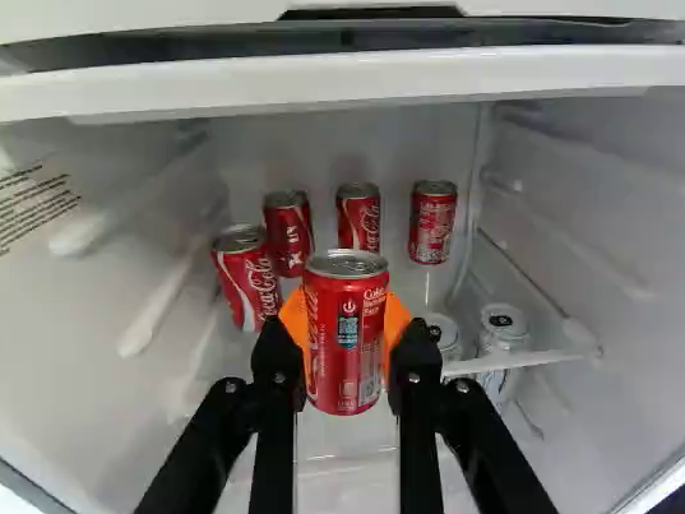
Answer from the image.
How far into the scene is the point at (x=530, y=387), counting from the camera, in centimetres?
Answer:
Approximately 38.6 centimetres.
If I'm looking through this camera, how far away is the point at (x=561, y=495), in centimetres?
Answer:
Approximately 34.6 centimetres.
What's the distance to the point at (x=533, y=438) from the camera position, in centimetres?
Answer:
Approximately 38.9 centimetres.
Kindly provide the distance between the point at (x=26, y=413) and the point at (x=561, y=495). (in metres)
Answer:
Approximately 0.500 metres.
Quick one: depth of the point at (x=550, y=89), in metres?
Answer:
Approximately 0.135 metres.
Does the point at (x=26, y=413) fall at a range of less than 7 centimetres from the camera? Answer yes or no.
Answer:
No.
